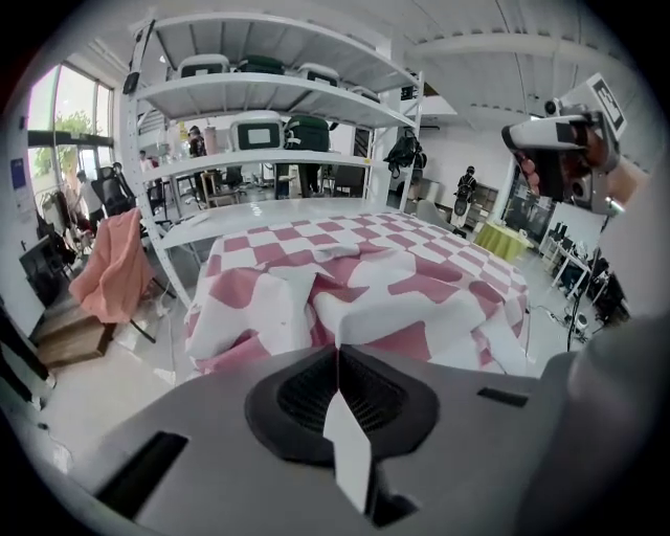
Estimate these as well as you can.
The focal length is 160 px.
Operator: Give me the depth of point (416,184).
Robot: ~13.1 ft
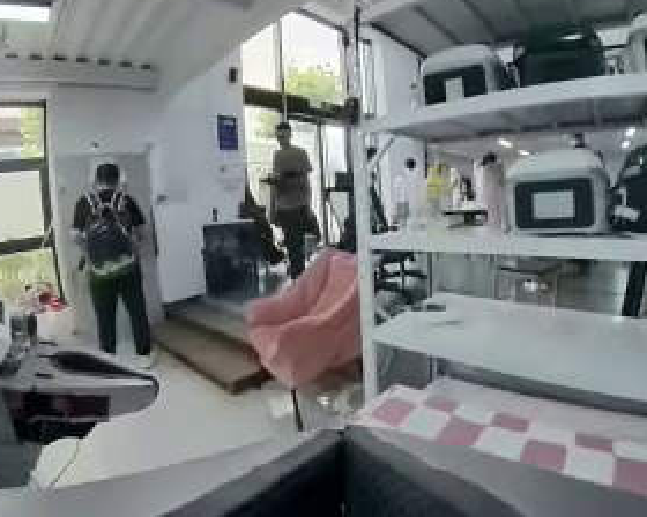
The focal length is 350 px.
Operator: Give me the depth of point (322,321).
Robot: ~5.7 ft
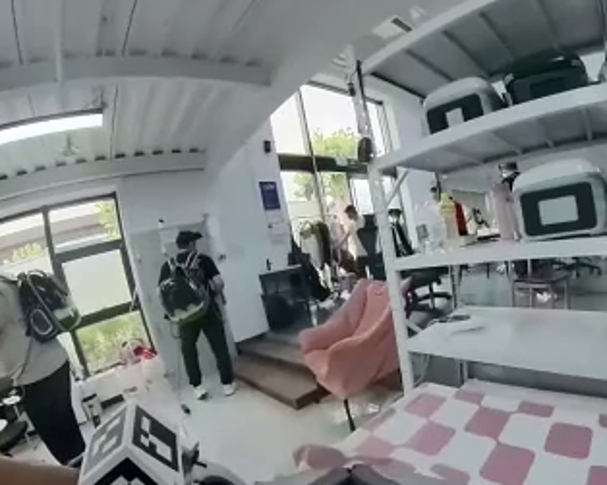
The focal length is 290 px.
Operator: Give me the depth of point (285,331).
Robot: ~12.2 ft
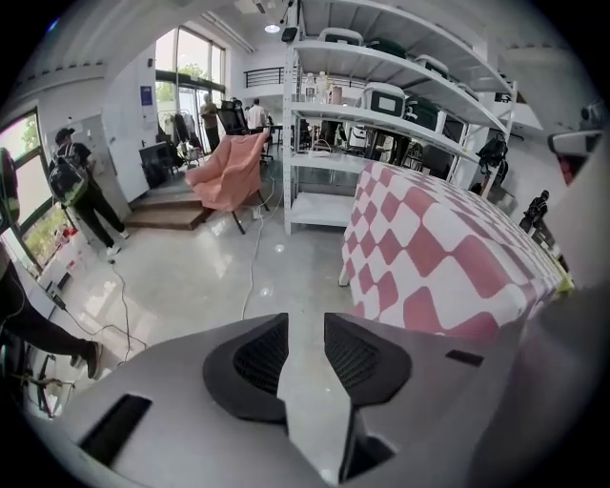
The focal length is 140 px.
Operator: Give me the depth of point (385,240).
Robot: ~1.2 ft
